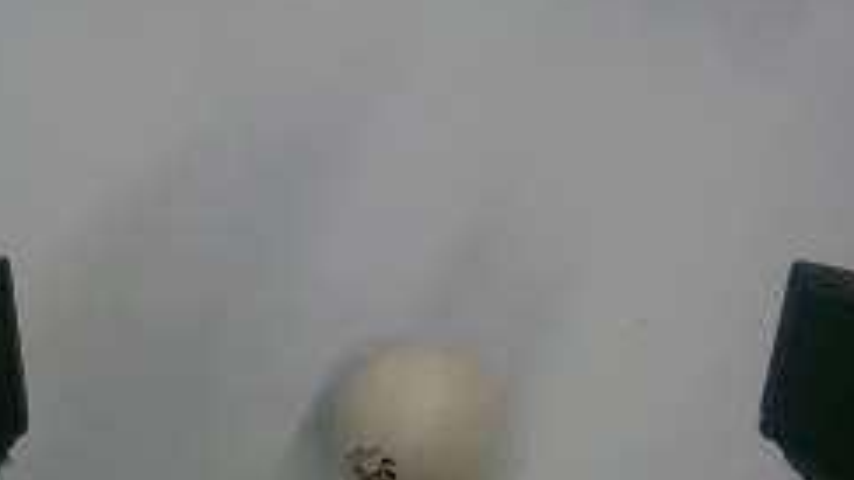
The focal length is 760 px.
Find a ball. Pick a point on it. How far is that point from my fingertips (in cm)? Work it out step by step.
Where the fingertips would meet: at (390, 285), depth ≈ 11.4 cm
Ball: at (418, 422), depth ≈ 17.5 cm
Ahead = object depth - fingertip depth = 17.5 - 11.4 = 6.1 cm
Right of the fingertips ≈ 1.2 cm
Down from the fingertips ≈ 3.5 cm
Total distance = √(ahead² + right² + down²) = √(6.1² + 1.2² + 3.5²) = 7.1 cm
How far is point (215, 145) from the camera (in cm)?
25.8
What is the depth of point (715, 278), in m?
0.22
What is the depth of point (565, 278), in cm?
22.6
